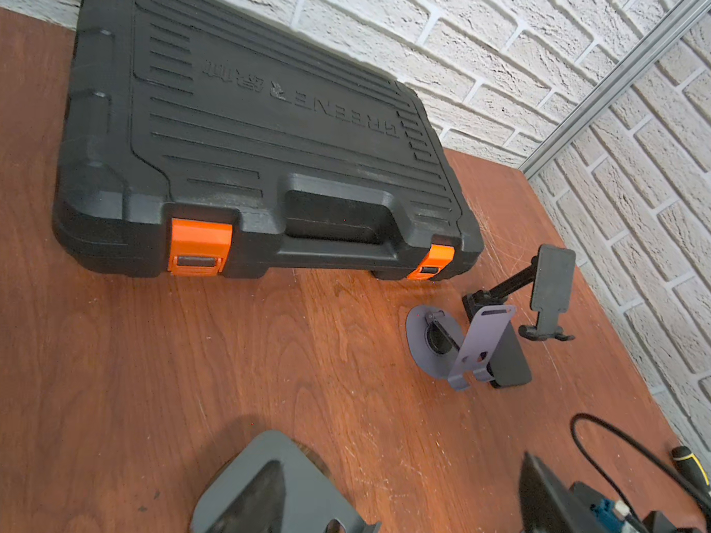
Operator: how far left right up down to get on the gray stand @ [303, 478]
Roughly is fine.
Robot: left: 68 millimetres, then down: 129 millimetres
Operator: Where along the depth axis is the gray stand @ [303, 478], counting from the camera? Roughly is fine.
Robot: ~230 millimetres
